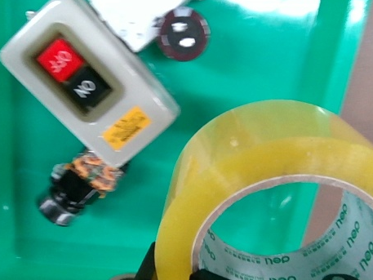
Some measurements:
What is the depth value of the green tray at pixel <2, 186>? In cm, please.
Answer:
I'd say 25.1 cm.
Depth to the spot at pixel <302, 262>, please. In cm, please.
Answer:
The camera is 16.3 cm from the spot at pixel <302, 262>.
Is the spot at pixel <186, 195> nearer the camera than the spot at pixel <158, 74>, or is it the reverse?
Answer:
The spot at pixel <186, 195>, by the look of it.
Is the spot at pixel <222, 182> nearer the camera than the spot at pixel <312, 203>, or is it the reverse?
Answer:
The spot at pixel <222, 182> is closer.
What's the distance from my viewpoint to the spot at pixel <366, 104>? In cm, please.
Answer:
25.0 cm or so.
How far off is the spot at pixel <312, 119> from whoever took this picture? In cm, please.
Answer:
Roughly 11.5 cm from the viewpoint.
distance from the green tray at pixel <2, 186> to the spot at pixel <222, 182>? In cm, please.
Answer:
Around 21.3 cm.
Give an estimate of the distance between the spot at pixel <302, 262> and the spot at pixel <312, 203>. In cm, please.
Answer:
It comes to 9.5 cm.
